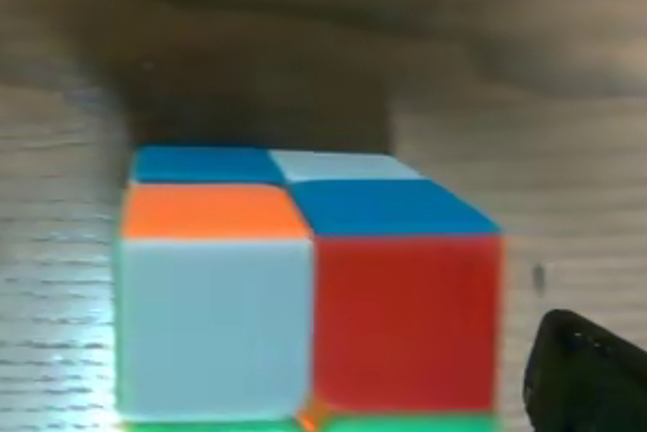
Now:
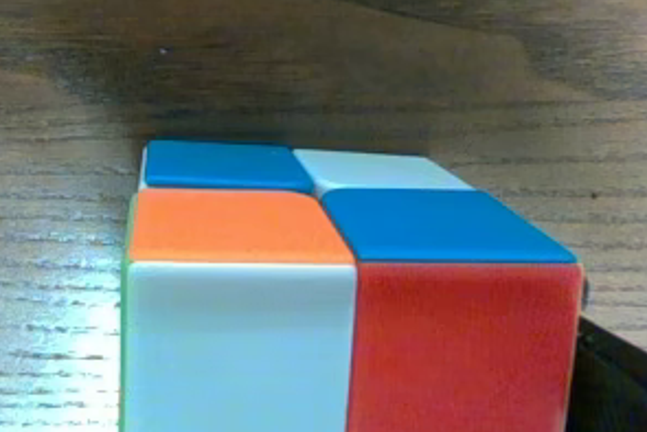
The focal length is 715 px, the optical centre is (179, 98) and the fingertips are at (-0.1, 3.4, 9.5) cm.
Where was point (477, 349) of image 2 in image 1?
[417, 309]
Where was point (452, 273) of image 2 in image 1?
[395, 244]
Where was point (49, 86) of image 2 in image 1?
[51, 99]
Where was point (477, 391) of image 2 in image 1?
[418, 345]
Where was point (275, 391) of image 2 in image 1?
[245, 349]
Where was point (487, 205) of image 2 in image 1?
[433, 190]
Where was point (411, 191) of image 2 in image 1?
[368, 181]
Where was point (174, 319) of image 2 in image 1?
[160, 292]
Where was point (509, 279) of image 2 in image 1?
[444, 248]
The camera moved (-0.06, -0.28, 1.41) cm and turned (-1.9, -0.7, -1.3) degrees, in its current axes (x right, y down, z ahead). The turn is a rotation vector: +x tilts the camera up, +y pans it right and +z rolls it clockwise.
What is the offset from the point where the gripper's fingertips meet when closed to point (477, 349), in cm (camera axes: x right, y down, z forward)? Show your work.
Same point in image 1: (417, 309)
Lens distortion: small
Corrected for the turn = (417, 309) rotated by (1.9, 0.7, 1.3) degrees = (420, 290)
Shift in y = 290 - 349 = -59 px
Pixels from centre = 290 - 98 = 192 px
Depth = (focal length * move down - pixels from centre * move ahead) / shift = (715 * (-0.28) - 192 * 1.41) / (-59) = (-200.2 - 270.72) / (-59) = -470.92 / (-59) = 8.0 cm
Right of the camera = (x - centre x) * depth / focal length = (477 - 179) * 8.0 / 715 = 3.3 cm
Down from the camera = (y - centre y) * depth / focal length = (349 - 98) * 8.0 / 715 = 2.8 cm
Offset = (right, down, depth) - fingertips = (3.3, 2.8, 8.0) - (-0.1, 3.4, 9.5) = (3.4, -0.6, -1.5) cm
Between the fingers? maybe
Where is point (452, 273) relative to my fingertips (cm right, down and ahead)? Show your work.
Same point in image 1: (395, 244)
Lens distortion: small
Corrected for the turn = (395, 244) rotated by (1.9, 0.7, 1.3) degrees = (400, 225)
Shift in x = 400 - 452 = -52 px
Pixels from centre = 400 - 179 = 221 px
Depth = (focal length * move right - pixels from centre * move ahead) / shift = (715 * (-0.06) - 221 * 1.41) / (-52) = (-42.9 - 311.61) / (-52) = -354.51 / (-52) = 6.8 cm
Right of the camera = (x - centre x) * depth / focal length = (452 - 179) * 6.8 / 715 = 2.6 cm
Down from the camera = (y - centre y) * depth / focal length = (273 - 98) * 6.8 / 715 = 1.7 cm
Offset = (right, down, depth) - fingertips = (2.6, 1.7, 6.8) - (-0.1, 3.4, 9.5) = (2.7, -1.7, -2.7) cm
Between the fingers? no
